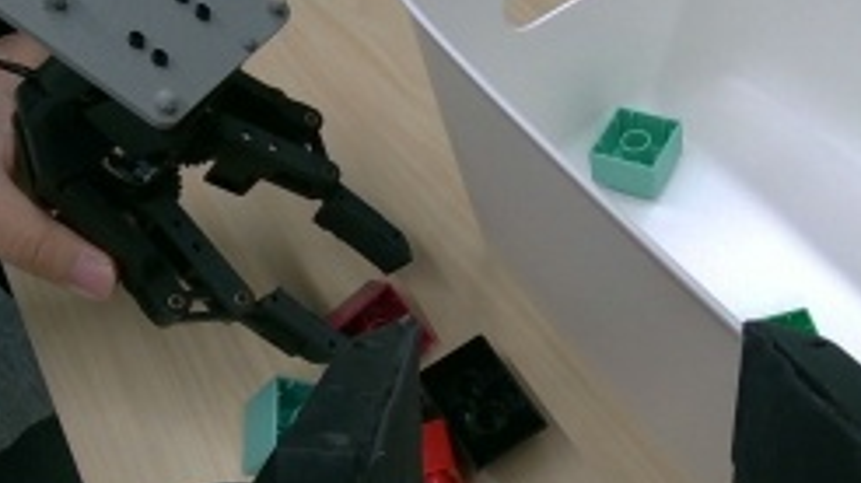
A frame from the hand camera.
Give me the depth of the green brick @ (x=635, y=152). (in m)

Around 0.334m.

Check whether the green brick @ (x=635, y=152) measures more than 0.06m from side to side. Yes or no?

No.

